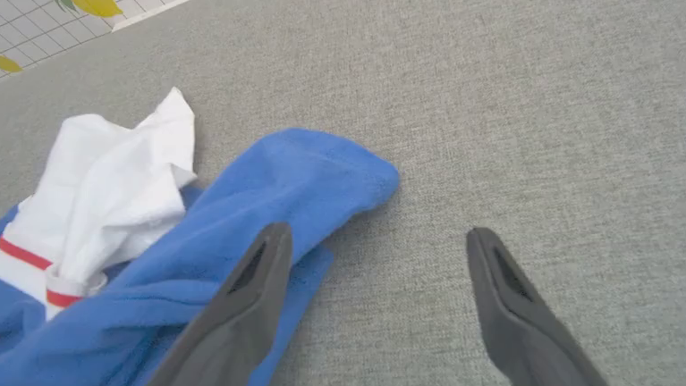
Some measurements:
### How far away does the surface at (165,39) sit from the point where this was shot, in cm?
About 33.0cm.

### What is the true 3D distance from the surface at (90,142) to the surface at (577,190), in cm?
Best guess: 22.5cm.

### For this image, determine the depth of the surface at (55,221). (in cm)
Approximately 18.8cm.

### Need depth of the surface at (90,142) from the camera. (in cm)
I'd say 22.8cm.

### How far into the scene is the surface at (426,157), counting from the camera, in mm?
Looks like 178mm.

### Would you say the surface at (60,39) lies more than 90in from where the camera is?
no

